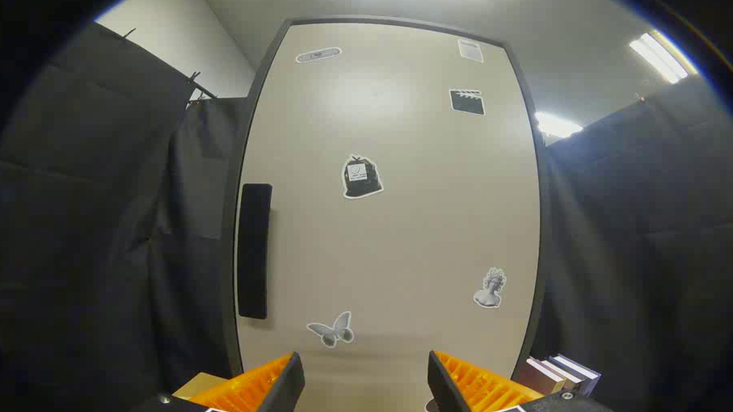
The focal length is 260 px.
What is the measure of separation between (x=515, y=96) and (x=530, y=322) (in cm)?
34.0

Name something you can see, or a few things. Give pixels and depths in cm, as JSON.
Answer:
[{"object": "butterfly", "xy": [332, 330], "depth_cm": 24.4}, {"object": "dark upright handle", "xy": [253, 251], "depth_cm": 22.6}, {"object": "cabinet door", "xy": [389, 242], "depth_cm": 26.1}]

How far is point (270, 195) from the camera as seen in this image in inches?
9.29

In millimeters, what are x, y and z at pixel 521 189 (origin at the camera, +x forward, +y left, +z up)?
(273, -180, 29)

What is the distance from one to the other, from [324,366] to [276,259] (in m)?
0.145

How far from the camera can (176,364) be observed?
29.85 inches

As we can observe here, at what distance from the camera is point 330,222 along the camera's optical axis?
260 millimetres

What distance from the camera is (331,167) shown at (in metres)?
0.267

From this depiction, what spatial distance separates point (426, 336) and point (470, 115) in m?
0.295

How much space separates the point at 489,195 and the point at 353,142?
0.524 feet

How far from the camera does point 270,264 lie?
0.249 m

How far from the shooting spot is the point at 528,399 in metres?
0.062

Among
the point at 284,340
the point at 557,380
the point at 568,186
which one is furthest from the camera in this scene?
the point at 568,186

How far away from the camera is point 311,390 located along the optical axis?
0.229 meters

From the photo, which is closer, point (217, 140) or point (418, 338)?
point (418, 338)

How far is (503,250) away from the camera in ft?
0.865

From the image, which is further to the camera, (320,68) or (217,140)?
(217,140)

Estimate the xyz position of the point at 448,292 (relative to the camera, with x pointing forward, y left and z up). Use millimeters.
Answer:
(256, -88, -102)
